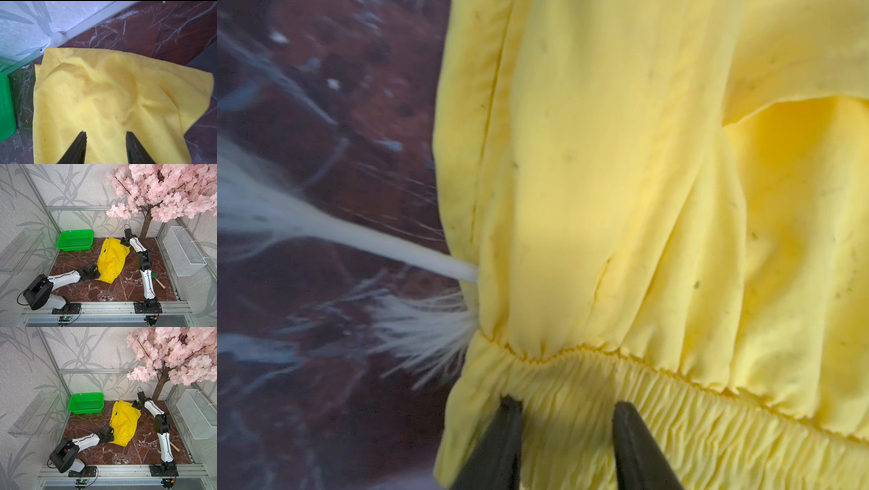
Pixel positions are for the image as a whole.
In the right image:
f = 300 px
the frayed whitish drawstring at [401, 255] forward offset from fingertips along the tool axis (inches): 0.9
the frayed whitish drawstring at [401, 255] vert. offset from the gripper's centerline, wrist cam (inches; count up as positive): 1.7
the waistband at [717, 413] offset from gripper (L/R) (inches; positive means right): 2.1
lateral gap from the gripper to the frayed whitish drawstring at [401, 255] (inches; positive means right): -2.1
